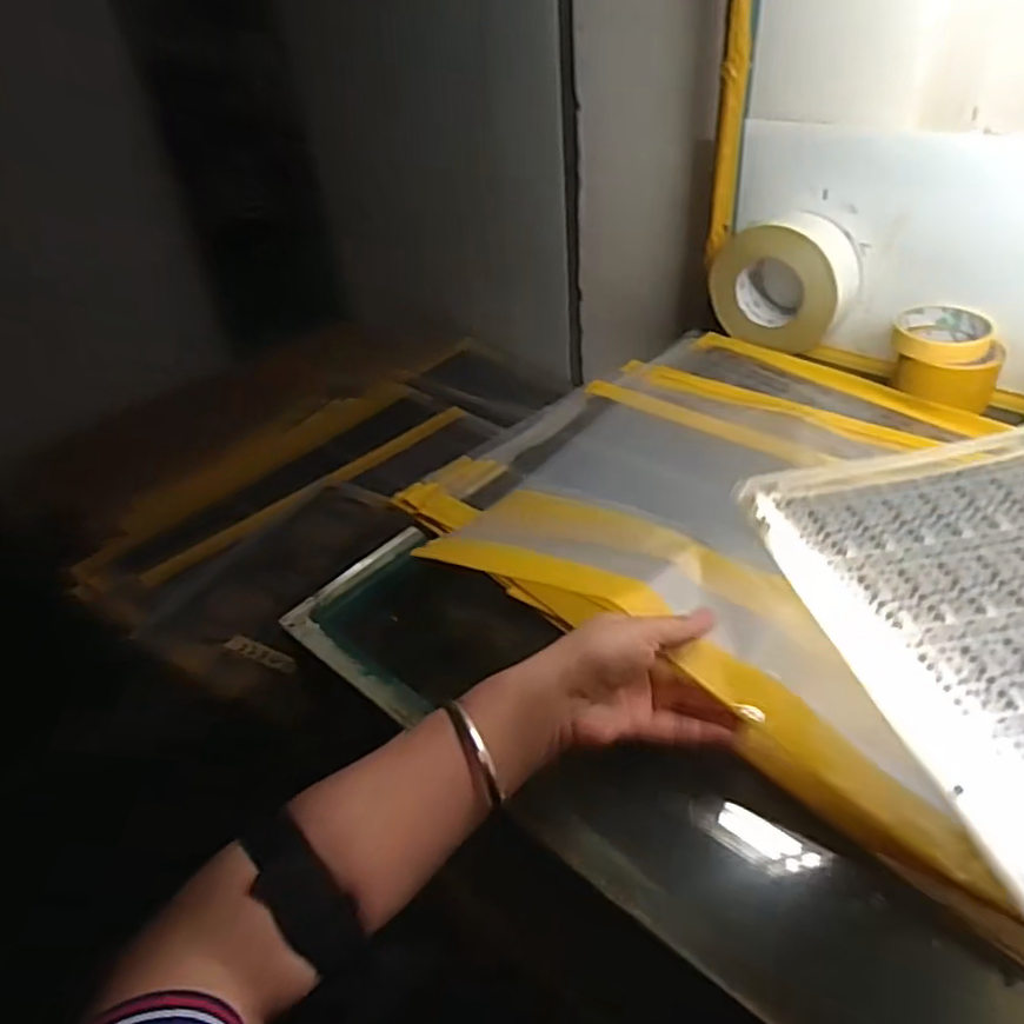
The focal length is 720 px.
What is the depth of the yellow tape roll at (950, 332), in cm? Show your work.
Opposite edges: (892, 335), (996, 335)
True size: about 9.9 cm
Size in pixels = 996 - 892 = 104 px
Depth = focal length * true size / size in pixels = 720 * 9.9 / 104 = 68.5 cm
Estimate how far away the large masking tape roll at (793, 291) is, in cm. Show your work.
Opposite edges: (707, 280), (860, 280)
True size: about 16.6 cm
Size in pixels = 860 - 707 = 153 px
Depth = focal length * true size / size in pixels = 720 * 16.6 / 153 = 78.1 cm
